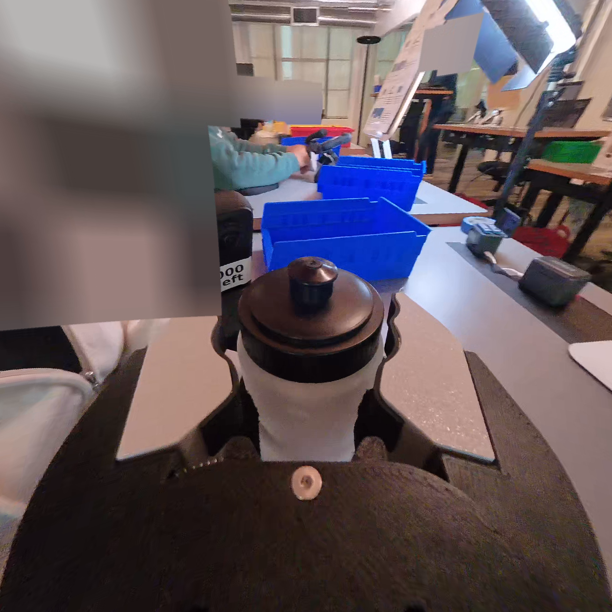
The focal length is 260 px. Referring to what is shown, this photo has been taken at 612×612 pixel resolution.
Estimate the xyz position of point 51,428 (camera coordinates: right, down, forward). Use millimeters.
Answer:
(-176, 85, 177)

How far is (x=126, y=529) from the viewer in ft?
0.143

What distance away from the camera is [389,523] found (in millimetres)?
45

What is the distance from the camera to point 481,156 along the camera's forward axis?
4.402 metres

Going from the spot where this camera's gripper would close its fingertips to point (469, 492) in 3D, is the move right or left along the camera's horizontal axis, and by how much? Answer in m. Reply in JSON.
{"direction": "right", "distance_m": 0.035}

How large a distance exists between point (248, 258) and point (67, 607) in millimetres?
190

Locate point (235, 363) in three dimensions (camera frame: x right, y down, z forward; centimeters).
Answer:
(-7.6, 6.2, 27.5)

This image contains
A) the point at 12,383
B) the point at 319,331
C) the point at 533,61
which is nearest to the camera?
the point at 319,331

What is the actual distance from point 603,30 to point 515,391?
20.899ft

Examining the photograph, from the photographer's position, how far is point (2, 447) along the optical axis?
0.508ft

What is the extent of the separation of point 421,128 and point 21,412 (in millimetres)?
4991

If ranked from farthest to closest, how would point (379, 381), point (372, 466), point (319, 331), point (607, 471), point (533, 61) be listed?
point (533, 61) > point (607, 471) > point (319, 331) > point (379, 381) > point (372, 466)

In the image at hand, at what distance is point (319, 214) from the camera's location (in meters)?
0.600

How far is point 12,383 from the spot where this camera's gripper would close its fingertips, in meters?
0.182

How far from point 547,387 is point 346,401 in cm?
35.4

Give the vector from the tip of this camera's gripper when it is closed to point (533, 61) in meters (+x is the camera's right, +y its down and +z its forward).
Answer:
(0.491, -0.518, 0.408)

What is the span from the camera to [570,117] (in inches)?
93.14

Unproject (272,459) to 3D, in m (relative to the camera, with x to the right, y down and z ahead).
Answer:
(-0.019, 0.089, 0.149)

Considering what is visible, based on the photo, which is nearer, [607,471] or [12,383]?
[12,383]

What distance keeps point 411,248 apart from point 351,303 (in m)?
0.411

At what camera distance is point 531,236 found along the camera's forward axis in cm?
181.4

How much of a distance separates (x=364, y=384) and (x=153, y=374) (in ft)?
0.263

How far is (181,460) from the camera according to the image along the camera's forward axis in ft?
0.201

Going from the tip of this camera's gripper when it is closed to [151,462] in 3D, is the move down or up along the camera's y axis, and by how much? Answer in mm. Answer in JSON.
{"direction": "down", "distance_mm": 43}

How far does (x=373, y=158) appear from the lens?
865 millimetres

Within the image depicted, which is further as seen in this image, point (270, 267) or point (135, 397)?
point (270, 267)

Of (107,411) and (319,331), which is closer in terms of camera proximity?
(107,411)
